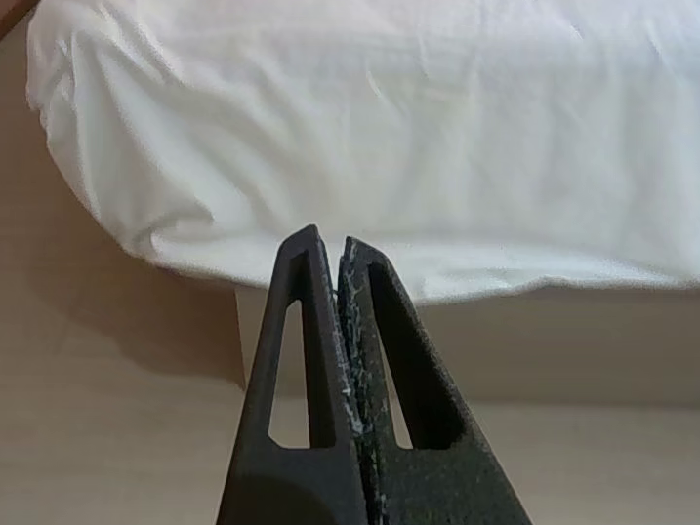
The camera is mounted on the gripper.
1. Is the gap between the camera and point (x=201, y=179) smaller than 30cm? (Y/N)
N
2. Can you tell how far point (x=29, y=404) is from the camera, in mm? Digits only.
863
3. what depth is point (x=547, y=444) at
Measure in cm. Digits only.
86.8
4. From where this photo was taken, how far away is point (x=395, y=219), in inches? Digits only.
24.7
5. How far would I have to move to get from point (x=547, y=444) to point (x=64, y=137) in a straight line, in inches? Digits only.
27.9
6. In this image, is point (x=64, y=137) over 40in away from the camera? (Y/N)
N
